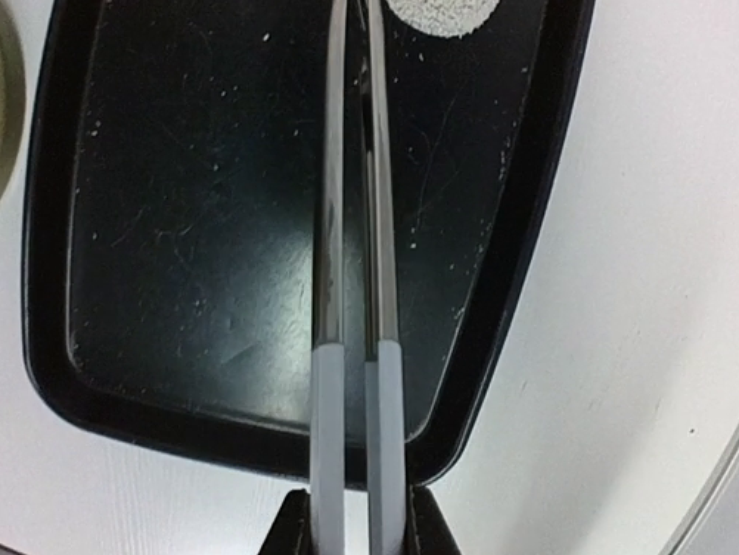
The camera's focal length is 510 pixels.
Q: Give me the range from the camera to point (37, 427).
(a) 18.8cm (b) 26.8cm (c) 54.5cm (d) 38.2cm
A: b
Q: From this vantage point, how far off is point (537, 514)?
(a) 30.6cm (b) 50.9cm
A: a
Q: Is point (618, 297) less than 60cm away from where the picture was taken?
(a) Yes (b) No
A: a
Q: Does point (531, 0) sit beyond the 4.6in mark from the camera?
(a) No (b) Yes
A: b
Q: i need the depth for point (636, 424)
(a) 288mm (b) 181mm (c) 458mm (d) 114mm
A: a
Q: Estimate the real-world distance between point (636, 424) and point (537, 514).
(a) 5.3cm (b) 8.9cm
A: b
